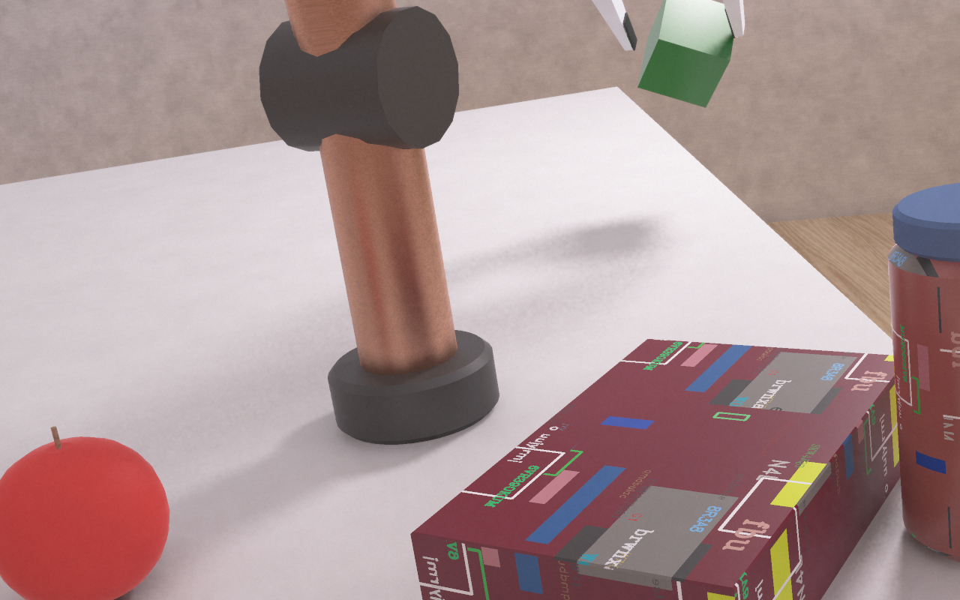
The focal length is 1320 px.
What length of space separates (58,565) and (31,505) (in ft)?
0.092

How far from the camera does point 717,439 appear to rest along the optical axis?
556 mm

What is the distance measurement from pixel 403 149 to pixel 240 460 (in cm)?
19.8

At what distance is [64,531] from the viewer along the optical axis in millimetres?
565

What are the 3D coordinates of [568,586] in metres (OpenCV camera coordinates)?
(0.032, 0.105, 0.483)

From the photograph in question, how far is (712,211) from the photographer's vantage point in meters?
1.089

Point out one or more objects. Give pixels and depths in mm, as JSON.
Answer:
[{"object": "cube", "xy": [687, 50], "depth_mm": 1017}]

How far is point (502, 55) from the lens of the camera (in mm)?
3355

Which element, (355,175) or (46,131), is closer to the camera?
(355,175)

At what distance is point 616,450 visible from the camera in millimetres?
561

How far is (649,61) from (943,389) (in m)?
0.577

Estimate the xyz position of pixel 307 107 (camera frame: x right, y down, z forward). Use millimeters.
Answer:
(-90, -101, 690)

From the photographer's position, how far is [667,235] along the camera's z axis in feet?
3.424

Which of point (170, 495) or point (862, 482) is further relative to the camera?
point (170, 495)

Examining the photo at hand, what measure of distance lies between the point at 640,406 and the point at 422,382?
0.155m

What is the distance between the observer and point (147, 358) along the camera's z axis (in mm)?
942

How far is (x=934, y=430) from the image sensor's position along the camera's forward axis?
0.513 meters

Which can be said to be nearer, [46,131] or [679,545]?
[679,545]
